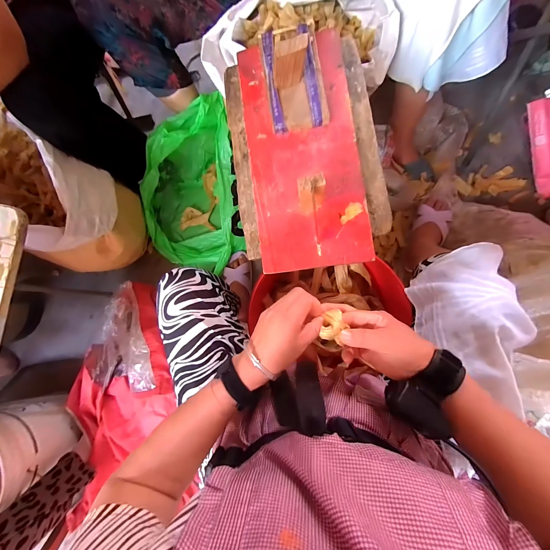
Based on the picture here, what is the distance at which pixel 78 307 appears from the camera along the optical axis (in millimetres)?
978

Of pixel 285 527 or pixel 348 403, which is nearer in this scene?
pixel 285 527

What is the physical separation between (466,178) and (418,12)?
489mm

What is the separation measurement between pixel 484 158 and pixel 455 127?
13.6 centimetres

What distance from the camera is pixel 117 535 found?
0.687 feet

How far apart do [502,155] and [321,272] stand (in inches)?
27.83

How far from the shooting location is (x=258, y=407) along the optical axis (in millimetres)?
363

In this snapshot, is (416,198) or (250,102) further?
(416,198)

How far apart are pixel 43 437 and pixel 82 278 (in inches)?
20.65

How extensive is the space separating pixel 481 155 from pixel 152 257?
1.13 meters

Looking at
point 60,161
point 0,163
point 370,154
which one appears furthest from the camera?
point 0,163

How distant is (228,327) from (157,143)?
1.915ft

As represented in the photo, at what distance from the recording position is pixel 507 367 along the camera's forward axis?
0.32 metres

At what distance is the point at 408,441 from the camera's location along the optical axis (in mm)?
310

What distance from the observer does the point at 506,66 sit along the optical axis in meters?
0.70

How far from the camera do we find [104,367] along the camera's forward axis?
815 millimetres

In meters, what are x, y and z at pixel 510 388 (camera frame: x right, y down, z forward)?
(0.303, 0.146, 0.326)

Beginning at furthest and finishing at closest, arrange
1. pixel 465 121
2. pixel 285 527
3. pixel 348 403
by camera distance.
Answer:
1. pixel 465 121
2. pixel 348 403
3. pixel 285 527

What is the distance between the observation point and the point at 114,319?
2.737 feet

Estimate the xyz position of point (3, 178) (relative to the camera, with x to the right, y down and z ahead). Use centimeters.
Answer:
(-66.4, -23.5, 61.8)

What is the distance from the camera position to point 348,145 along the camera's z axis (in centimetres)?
38.6

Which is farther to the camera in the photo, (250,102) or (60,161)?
(60,161)

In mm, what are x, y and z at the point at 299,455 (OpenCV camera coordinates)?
(24, 175, 245)
